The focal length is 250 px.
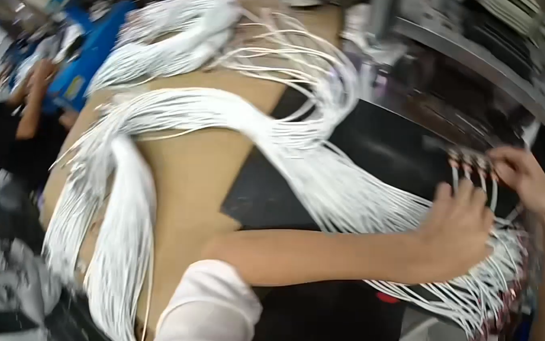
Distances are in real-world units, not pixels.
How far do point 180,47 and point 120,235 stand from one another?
1.286 ft

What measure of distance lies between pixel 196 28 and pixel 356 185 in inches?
17.46

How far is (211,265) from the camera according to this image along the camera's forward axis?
249 millimetres

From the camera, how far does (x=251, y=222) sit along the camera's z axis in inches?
14.48

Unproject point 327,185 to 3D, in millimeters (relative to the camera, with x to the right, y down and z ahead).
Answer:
(72, 19, 317)

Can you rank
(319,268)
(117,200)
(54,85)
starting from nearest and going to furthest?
(319,268), (117,200), (54,85)

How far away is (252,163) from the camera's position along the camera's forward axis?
377 millimetres

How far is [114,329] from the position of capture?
33.6 cm

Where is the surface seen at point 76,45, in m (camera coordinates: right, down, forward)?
(-0.766, -0.526, 0.660)

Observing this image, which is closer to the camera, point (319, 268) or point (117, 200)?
point (319, 268)

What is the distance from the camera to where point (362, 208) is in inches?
11.82

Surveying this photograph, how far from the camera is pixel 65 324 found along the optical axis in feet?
4.453

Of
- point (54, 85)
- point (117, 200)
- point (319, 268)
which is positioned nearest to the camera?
point (319, 268)

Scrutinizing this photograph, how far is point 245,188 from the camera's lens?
372 mm

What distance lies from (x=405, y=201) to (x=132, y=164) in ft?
1.452

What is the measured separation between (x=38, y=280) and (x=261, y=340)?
78.79 inches

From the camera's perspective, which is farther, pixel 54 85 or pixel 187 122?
pixel 54 85

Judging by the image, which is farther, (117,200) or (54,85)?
(54,85)

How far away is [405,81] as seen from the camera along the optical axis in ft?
1.218

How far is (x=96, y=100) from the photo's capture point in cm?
53.9

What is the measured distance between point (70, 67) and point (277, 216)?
3.124 feet

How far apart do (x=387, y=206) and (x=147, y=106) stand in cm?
42.0

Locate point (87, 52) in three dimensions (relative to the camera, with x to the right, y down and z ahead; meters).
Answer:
(-0.660, -0.448, 0.637)
